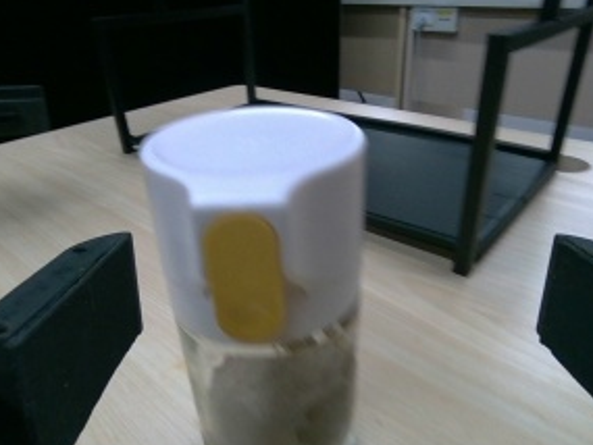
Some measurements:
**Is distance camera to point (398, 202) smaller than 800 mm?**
Yes

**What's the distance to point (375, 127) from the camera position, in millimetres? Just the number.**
529

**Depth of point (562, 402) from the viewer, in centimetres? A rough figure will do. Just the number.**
21

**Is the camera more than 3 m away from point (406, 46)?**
No

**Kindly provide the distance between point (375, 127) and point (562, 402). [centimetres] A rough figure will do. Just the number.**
38

